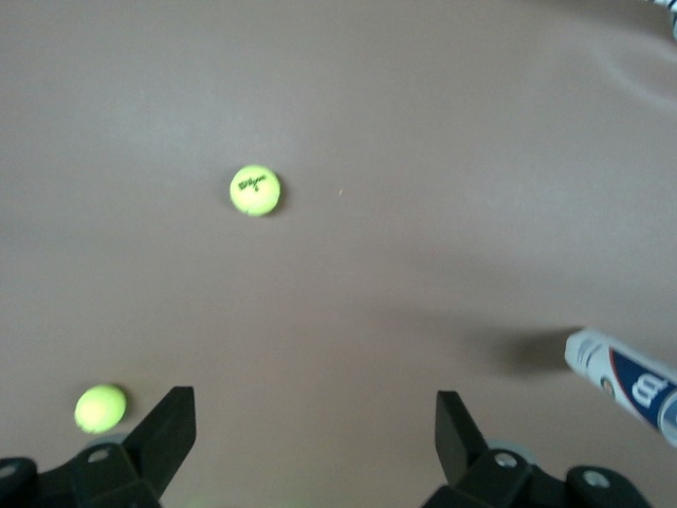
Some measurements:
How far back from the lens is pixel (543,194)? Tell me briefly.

Depth: 24.5 inches.

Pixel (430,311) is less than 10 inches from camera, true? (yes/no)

no

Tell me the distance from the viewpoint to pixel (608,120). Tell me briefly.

Maybe 23.9 inches.

